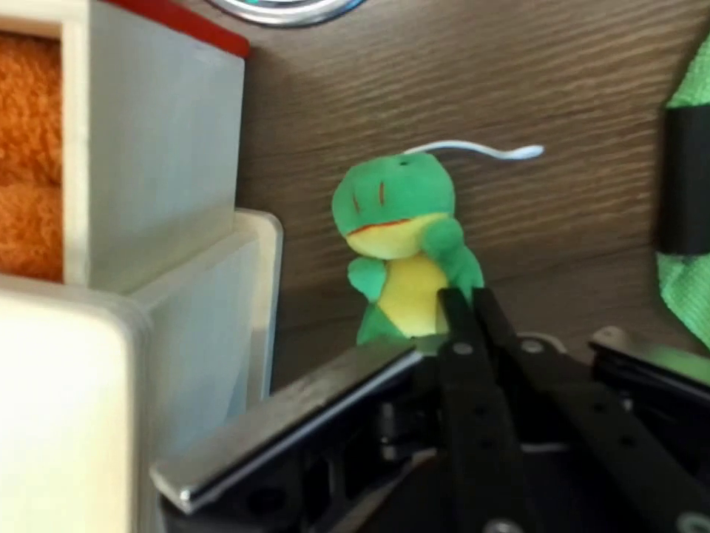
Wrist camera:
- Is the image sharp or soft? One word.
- Soft
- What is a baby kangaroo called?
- A joey
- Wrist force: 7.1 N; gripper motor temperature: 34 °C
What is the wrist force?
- The wrist force is 7.1 N.
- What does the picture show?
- A green and yellow plush toy lies on a dark wood-grain surface in front of a black and metal gripper, with pale box-like objects on the left and green fabric on the right.
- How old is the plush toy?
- I can't tell its age from a photo.
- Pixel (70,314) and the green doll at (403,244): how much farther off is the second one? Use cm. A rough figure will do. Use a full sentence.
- In this image, the green doll at (403,244) is behind pixel (70,314) by roughly 6 cm.
